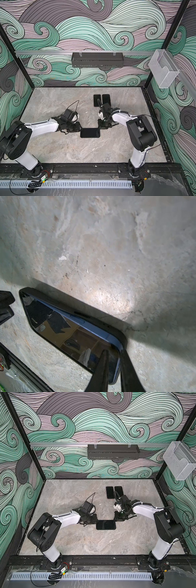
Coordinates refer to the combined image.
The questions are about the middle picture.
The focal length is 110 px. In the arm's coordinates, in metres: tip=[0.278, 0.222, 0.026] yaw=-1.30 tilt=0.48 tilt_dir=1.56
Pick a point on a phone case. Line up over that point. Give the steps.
Phone case: pixel (62, 307)
Spot straight below the gripper: (114, 351)
Gap right in the picture ≈ -0.069 m
Gap up in the picture ≈ 0.022 m
Picture right, in the arm's axes = (cos(yaw), sin(yaw)) = (cos(-1.30), sin(-1.30)) = (0.267, -0.964)
Picture up, in the arm's axes = (-sin(yaw), cos(yaw)) = (0.964, 0.267)
Move = gap right × picture right + gap up × picture up = -0.069 × (0.267, -0.964) + 0.022 × (0.964, 0.267) = (0.003, 0.072) m
Goal = tip + move = (0.278, 0.222) + (0.003, 0.072) = (0.281, 0.294) m
Length of the move = √(0.003² + 0.072²) = 0.072 m
Already lined up (within 0.02 m)? 0.072 ≥ 0.02, so no
